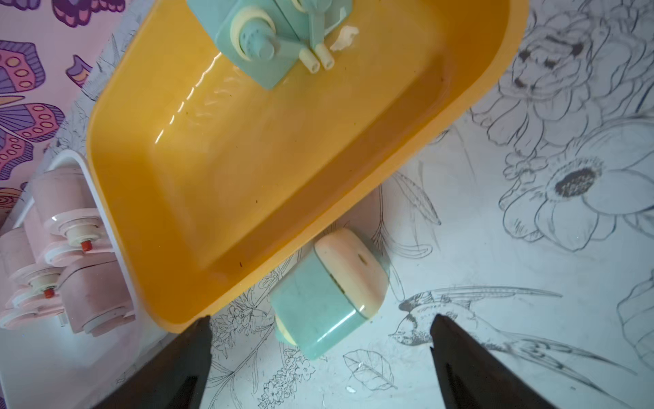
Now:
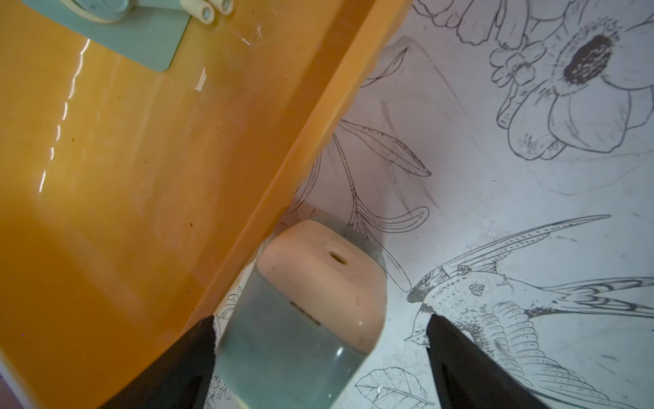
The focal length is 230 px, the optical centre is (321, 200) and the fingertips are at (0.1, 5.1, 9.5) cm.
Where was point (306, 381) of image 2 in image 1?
[326, 322]
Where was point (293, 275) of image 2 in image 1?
[335, 259]
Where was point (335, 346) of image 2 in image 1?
[349, 308]
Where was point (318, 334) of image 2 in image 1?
[341, 297]
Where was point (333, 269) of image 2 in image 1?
[359, 265]
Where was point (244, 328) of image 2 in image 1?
[296, 280]
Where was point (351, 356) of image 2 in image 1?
[357, 317]
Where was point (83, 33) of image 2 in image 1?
[231, 59]
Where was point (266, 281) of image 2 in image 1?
[319, 258]
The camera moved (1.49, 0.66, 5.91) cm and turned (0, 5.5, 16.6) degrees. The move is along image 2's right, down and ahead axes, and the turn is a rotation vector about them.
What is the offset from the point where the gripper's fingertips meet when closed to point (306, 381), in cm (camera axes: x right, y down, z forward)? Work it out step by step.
Match in image 1: (326, 322)
Lens distortion: small
With the camera's turn undone = (326, 322) rotated by (0, -5.5, -16.6) degrees = (339, 318)
Shift in y = 318 - 381 = -63 px
Pixels from centre = 318 - 200 = 118 px
Depth = (focal length · move down - pixels from centre · move ahead) / shift = (230 · 0.66 - 118 · 5.91) / (-63) = (151.8 - 697.38) / (-63) = -545.58 / (-63) = 8.7 cm
Right of the camera ≈ -0.6 cm
Down from the camera ≈ 6.3 cm
Offset = (right, down, depth) - fingertips = (-0.6, 6.3, 8.7) - (0.1, 5.1, 9.5) = (-0.7, 1.2, -0.8) cm
Between the fingers? yes
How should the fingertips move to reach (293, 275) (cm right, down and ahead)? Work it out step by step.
Match in image 1: (335, 259)
Lens distortion: small, but non-square pixels can throw off triangulation
Depth ≈ 8.3 cm
Right of the camera ≈ -1.0 cm
Down from the camera ≈ 2.5 cm
Offset = (right, down, depth) - fingertips = (-1.0, 2.5, 8.3) - (0.1, 5.1, 9.5) = (-1.1, -2.6, -1.2) cm
Between the fingers? no
